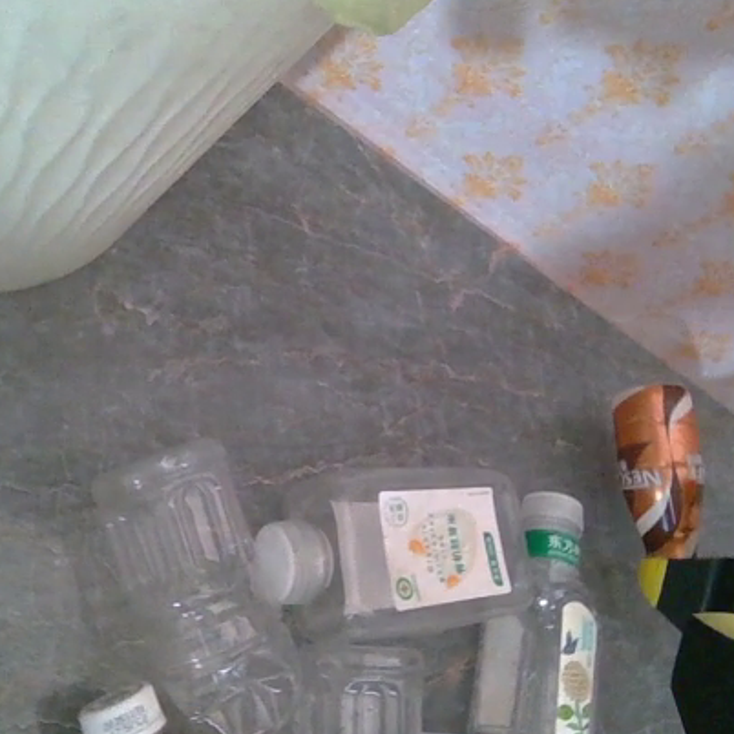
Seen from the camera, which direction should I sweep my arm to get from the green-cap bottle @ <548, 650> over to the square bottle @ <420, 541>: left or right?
Left.
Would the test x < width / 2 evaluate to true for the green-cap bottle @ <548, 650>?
No.
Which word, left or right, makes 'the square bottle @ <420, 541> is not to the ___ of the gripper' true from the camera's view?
Left.
